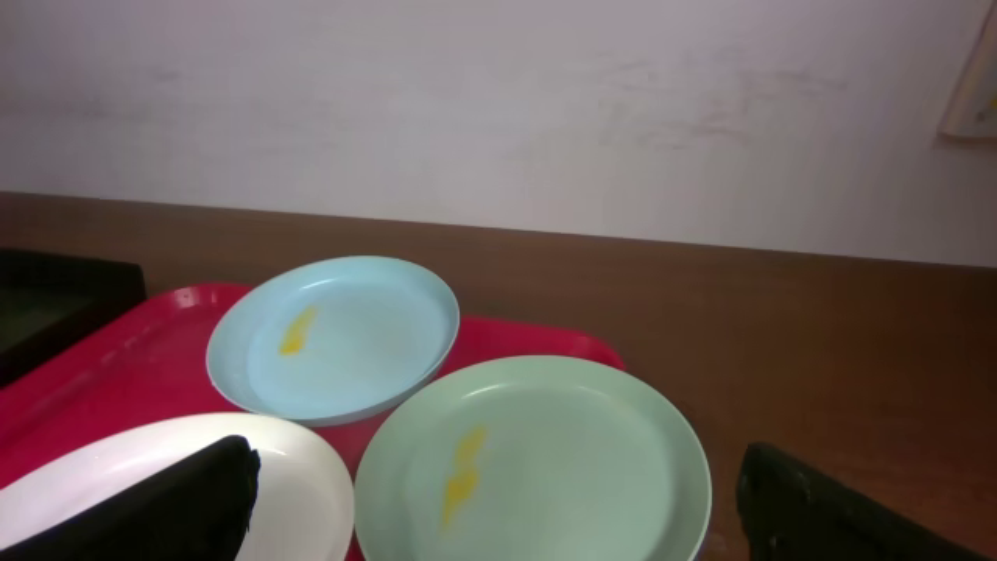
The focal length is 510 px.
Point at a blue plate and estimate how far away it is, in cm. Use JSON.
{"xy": [331, 343], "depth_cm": 40.0}
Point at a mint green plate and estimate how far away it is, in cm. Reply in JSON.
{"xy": [535, 462], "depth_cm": 29.8}
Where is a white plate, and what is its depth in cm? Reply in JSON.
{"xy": [302, 511], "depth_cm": 27.3}
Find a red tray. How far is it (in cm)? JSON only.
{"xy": [126, 381], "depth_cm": 37.4}
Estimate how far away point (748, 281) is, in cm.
52.6
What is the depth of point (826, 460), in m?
0.32
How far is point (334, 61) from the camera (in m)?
0.58
